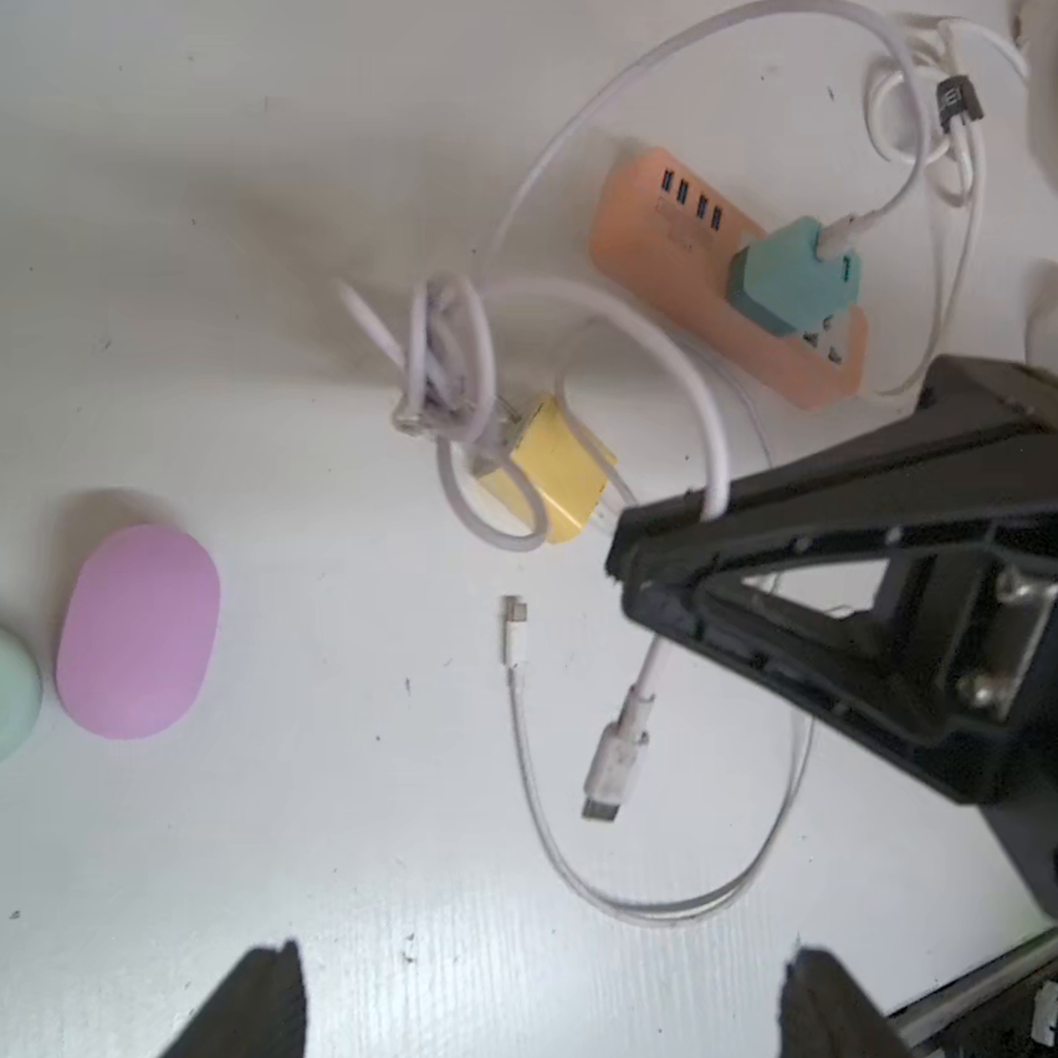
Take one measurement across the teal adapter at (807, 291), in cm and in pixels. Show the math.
Real size: about 5.0 cm
Endpoints: (752, 243), (838, 318)
Size in pixels = sqrt((838 - 752)^2 + (318 - 243)^2) = 114 px
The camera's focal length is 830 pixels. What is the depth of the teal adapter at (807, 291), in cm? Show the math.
Depth = focal length * real size / size in pixels = 830 * 5.0 / 114 = 36.4 cm
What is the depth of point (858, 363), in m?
0.433
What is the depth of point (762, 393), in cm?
43.6
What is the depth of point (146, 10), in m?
0.291
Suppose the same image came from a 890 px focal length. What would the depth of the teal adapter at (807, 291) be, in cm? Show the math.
Depth = focal length * real size / size in pixels = 890 * 5.0 / 114 = 39.0 cm
